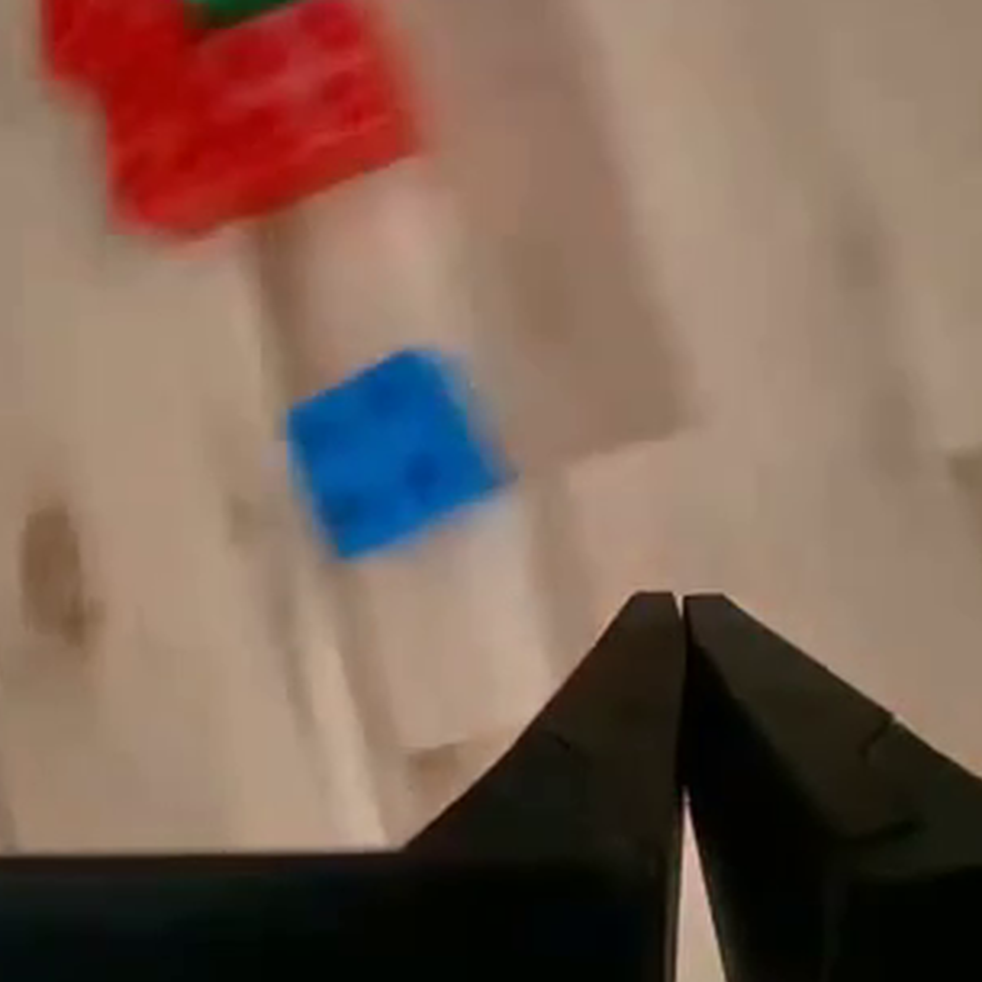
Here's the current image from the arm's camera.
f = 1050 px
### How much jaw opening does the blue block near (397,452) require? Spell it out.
Four centimetres.

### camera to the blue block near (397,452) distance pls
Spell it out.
Twenty-one centimetres.

